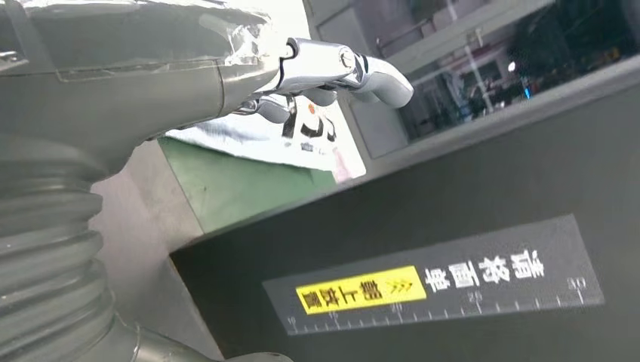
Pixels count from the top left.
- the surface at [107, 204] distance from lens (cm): 25.9
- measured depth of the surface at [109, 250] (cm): 24.9
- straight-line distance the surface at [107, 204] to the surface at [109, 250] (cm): 3.6
